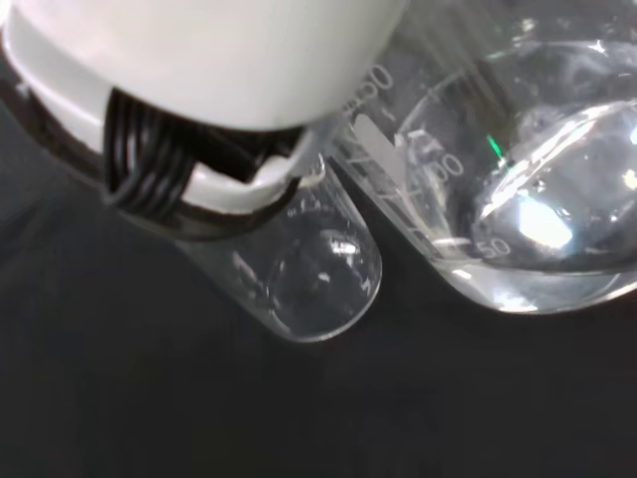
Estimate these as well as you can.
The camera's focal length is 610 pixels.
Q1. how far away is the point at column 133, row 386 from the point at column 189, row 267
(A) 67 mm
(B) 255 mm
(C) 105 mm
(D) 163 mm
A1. A

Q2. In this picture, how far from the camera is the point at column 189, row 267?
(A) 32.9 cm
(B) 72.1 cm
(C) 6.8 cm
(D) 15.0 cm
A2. A

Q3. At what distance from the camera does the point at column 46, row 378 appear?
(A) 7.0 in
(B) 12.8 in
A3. B

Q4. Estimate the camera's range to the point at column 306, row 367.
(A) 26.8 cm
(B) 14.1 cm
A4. A

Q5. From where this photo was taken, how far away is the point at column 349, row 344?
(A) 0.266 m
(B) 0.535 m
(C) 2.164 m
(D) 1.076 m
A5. A

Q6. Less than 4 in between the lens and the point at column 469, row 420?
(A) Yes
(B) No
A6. B

